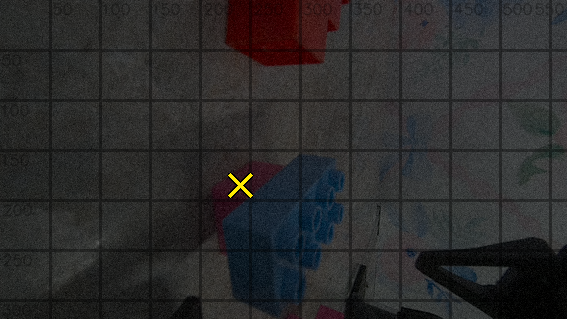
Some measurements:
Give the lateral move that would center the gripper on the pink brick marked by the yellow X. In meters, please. 0.013 metres to the left
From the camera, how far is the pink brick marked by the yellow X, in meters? approximately 0.103 metres
